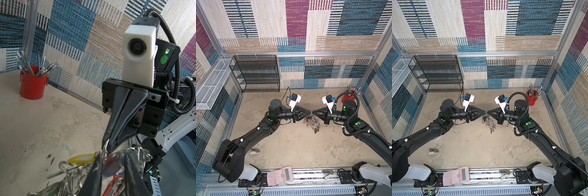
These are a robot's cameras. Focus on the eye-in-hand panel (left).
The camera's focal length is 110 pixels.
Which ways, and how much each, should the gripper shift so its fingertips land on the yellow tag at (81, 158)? Left: 3.2 cm, down: 1.8 cm, forward: 1.2 cm
